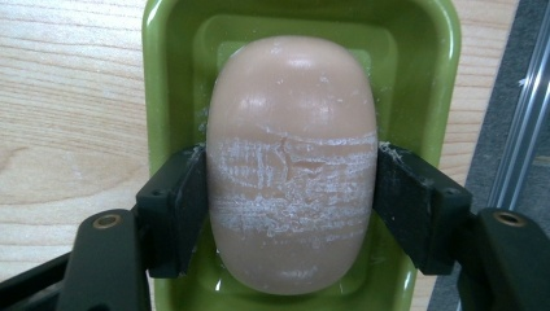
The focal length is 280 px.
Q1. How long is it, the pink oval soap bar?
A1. Looks like 2.9 inches.

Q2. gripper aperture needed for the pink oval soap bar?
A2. Approximately 1.9 inches.

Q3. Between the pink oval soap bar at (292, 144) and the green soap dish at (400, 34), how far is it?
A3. Around 2.5 inches, point to point.

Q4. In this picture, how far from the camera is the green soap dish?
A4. Roughly 4.0 inches.

